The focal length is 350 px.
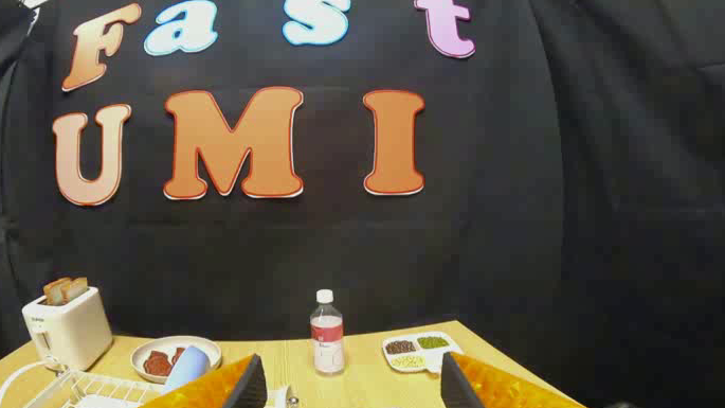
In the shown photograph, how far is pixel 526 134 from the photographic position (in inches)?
34.11

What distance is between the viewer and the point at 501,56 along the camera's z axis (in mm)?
879

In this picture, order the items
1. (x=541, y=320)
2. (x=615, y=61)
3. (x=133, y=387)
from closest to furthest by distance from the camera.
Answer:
(x=133, y=387), (x=615, y=61), (x=541, y=320)

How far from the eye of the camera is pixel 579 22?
729mm

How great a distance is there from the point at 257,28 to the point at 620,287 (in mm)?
1224

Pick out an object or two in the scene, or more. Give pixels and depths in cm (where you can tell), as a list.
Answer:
- white toaster (68, 327): 40.8 cm
- clear water bottle (327, 334)
- small white tray (419, 351): 60.0 cm
- round dish (176, 356)

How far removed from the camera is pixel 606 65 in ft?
2.275

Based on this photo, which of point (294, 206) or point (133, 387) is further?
point (294, 206)

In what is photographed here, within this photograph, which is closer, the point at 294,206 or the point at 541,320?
the point at 294,206

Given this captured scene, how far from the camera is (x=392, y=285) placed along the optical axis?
0.822 metres

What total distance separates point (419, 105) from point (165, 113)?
638 mm

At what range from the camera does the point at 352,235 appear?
0.808 metres

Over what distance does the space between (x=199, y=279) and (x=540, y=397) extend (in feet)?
2.648

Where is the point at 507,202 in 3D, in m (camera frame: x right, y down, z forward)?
(0.382, -0.006, 0.860)

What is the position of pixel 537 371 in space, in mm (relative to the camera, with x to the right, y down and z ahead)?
(552, 589, 862)

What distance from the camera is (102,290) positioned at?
0.697 m

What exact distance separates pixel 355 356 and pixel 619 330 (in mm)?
710

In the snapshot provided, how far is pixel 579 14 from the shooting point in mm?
719
